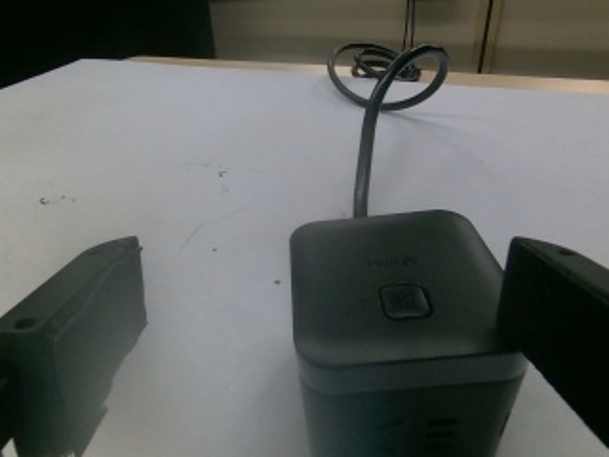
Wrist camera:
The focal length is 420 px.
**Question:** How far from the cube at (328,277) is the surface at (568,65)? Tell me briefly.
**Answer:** Around 1459 mm, point to point.

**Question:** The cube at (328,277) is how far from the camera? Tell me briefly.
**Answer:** Close to 121 mm.

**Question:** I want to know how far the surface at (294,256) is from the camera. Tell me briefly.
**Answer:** It's 132 mm away.

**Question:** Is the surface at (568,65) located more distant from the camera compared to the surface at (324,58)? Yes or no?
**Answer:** No.

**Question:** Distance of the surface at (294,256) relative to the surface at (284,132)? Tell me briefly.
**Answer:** 227 mm

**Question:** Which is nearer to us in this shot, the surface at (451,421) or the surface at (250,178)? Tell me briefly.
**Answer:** I'd say the surface at (451,421).

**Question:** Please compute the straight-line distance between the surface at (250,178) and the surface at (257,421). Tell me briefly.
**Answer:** I'd say 177 mm.

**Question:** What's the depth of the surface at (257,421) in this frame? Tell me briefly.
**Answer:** That's 147 mm.

